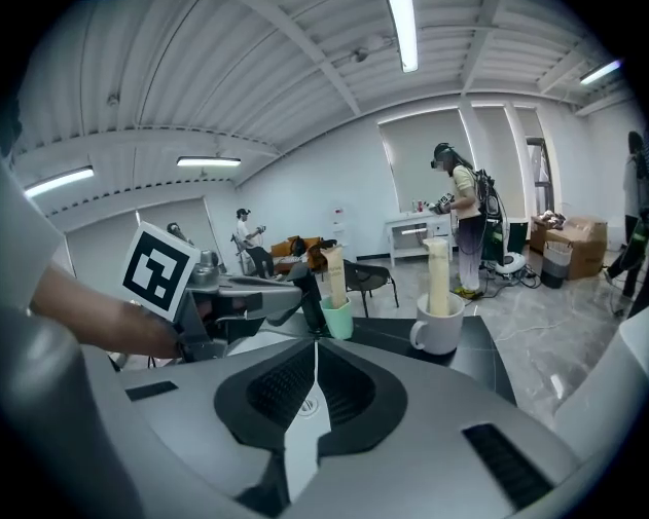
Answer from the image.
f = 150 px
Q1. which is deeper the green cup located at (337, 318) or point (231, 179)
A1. point (231, 179)

